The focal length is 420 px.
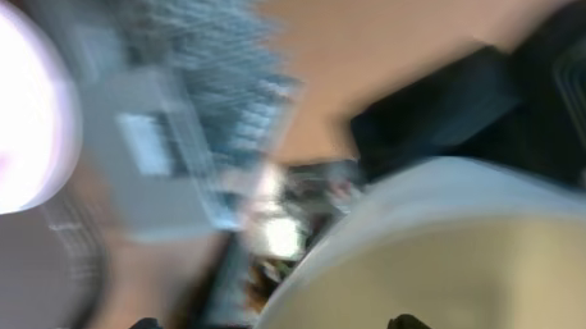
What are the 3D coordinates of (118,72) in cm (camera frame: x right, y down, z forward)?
(-13.3, -7.0, 31.2)

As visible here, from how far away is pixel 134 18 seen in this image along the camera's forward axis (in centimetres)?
29.3

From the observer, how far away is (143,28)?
295 millimetres

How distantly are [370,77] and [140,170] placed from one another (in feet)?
1.91

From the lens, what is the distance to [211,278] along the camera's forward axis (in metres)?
0.53

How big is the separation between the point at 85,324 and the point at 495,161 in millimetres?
318

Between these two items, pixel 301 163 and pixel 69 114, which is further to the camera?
pixel 301 163

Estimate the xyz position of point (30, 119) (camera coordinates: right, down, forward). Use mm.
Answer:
(-169, -29, 259)

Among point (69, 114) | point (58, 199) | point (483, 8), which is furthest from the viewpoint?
point (483, 8)

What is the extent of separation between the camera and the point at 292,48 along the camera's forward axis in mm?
820

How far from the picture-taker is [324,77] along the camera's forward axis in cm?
84.1

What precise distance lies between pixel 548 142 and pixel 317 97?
2.362 ft

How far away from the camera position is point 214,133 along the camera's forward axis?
0.50 meters

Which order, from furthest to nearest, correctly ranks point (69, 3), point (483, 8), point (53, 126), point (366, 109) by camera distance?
point (483, 8) > point (69, 3) > point (53, 126) > point (366, 109)

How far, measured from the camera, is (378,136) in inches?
6.41

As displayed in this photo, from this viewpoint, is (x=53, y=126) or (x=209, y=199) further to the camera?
(x=209, y=199)

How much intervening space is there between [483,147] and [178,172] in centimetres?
25.4

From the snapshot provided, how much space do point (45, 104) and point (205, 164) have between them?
0.13m

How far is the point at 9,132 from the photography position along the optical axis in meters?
0.26

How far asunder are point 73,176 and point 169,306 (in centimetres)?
18.7

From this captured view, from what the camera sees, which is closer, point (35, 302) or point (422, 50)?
point (35, 302)

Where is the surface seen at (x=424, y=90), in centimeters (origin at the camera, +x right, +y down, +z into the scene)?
(4.8, -2.7, 15.6)

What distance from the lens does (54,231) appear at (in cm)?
30.3
